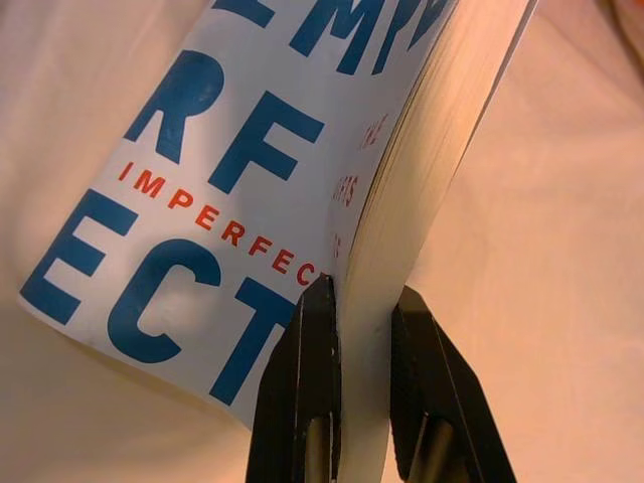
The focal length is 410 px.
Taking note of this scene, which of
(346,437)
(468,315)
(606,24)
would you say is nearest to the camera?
(346,437)

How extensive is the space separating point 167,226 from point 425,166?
0.282 feet

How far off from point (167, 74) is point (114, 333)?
9.0 centimetres

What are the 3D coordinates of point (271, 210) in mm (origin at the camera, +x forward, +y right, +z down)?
(136, -17, -9)

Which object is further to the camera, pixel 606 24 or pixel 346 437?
pixel 606 24

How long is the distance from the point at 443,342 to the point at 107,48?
149 mm

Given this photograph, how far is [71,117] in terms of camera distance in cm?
14.3

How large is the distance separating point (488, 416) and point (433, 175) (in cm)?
4.4

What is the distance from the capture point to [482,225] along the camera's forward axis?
7.99 inches

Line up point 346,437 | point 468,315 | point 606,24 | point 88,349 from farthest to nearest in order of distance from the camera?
point 606,24
point 468,315
point 88,349
point 346,437

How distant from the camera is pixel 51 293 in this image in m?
0.127

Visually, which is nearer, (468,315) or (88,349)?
(88,349)

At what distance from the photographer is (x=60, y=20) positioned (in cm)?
14.3

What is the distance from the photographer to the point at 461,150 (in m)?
0.085

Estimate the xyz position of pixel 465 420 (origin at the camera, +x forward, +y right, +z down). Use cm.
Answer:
(6.5, 2.2, 2.9)

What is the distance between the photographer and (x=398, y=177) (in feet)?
0.269

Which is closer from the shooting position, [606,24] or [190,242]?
[190,242]

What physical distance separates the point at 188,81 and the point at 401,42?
0.245ft

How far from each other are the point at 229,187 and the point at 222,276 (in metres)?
0.029

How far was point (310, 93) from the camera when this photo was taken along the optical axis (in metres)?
0.145

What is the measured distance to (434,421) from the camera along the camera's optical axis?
6.6 cm

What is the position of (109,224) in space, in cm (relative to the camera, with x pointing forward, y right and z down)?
(13.0, -6.7, -0.4)

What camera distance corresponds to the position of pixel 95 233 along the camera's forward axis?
0.130 m
